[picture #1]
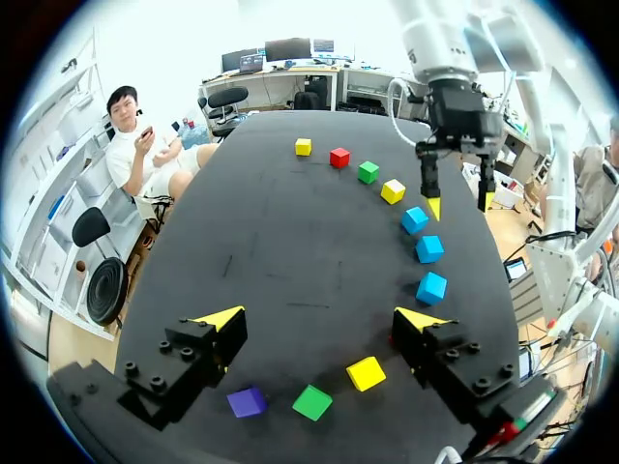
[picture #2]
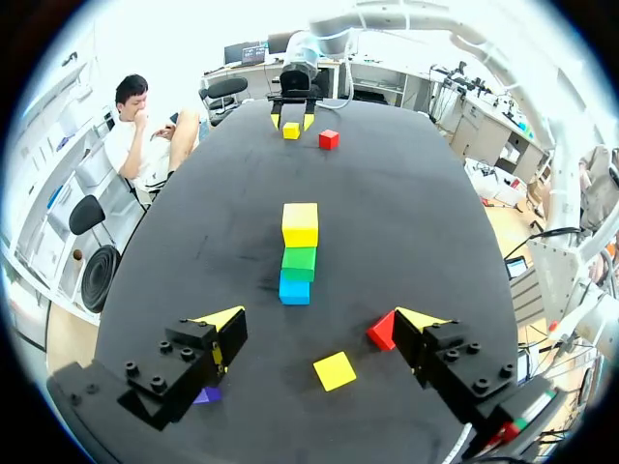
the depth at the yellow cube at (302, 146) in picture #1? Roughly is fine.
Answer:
43cm
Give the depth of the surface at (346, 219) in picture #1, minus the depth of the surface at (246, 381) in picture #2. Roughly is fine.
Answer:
17cm
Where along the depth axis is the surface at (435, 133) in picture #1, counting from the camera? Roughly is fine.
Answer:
21cm
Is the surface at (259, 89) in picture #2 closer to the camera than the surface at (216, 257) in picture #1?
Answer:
no
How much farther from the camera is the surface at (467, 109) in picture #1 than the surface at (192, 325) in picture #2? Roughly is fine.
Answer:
9cm
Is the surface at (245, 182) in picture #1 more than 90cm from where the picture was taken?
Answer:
no
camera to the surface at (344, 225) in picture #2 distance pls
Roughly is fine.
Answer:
29cm
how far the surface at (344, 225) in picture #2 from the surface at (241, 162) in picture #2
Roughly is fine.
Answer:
25cm
